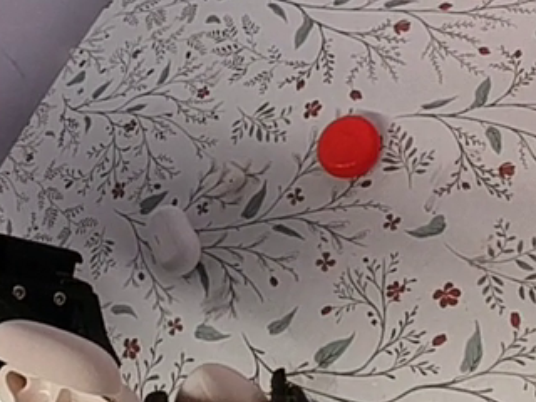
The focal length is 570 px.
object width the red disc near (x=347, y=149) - 4.9 cm
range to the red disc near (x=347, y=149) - 41.4 cm
